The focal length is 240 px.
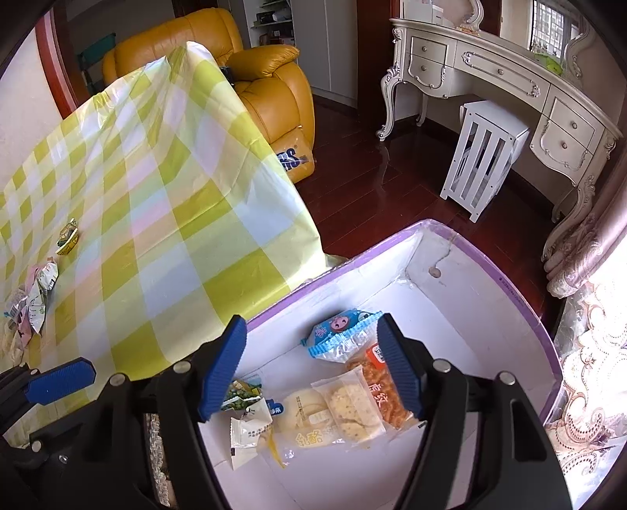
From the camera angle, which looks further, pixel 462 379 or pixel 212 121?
pixel 212 121

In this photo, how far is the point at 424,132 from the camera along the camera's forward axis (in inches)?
55.58

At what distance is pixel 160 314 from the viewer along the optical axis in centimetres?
16.4

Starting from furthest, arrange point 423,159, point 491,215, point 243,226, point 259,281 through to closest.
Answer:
1. point 423,159
2. point 491,215
3. point 243,226
4. point 259,281

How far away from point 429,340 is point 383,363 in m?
0.092

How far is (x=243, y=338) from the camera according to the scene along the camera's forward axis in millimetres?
102

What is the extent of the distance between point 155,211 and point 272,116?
76.9 centimetres

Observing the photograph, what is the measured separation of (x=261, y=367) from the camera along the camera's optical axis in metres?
0.258

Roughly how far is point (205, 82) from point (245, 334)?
0.264 meters

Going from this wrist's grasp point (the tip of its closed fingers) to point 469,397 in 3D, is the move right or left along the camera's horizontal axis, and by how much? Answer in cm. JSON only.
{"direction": "right", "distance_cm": 5.0}

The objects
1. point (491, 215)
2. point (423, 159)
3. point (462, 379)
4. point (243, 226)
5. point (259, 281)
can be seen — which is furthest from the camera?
point (423, 159)

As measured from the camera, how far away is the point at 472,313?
234mm

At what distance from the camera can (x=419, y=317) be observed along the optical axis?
0.284m

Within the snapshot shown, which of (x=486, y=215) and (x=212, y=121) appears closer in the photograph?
(x=212, y=121)

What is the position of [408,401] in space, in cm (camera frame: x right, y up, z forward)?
(3.3, -4.9, 6.8)

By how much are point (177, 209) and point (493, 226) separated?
4.075ft

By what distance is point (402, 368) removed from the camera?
78 millimetres

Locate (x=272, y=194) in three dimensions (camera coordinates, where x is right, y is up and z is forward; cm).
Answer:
(-3.3, 5.3, 19.7)

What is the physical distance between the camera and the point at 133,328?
157mm

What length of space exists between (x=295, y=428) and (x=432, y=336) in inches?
7.72

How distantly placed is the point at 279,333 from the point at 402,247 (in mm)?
151

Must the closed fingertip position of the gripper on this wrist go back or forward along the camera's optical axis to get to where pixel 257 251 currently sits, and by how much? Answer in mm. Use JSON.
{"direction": "forward", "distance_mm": 61}

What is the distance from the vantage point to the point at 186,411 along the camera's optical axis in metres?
0.050

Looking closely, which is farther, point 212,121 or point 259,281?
point 212,121

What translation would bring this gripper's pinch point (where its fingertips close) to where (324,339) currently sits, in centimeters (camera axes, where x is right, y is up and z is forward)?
(1.0, -4.1, 9.3)

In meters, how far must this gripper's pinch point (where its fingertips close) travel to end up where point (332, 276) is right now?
0.080

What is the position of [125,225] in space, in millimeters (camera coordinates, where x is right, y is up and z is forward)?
(-228, 40, 227)
